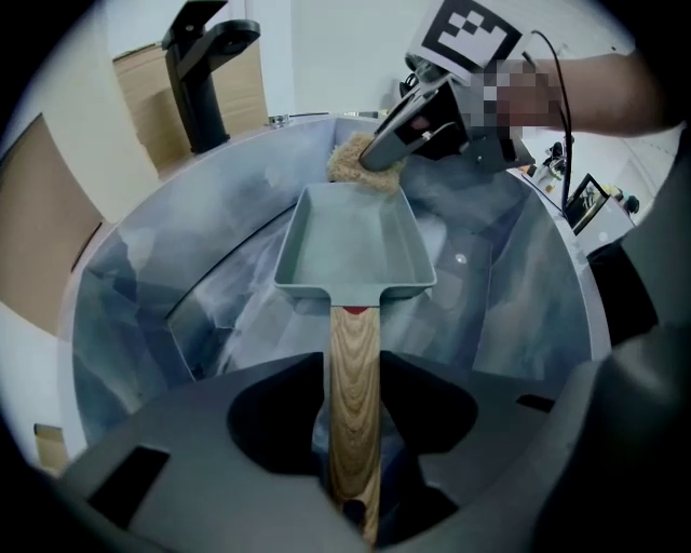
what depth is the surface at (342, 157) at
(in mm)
164 mm
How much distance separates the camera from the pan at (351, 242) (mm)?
225 mm
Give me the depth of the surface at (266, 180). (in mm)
203 mm
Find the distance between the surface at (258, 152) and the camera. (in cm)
16.8 cm
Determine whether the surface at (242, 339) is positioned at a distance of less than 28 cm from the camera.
Yes
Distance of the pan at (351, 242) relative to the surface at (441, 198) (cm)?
17.2 cm
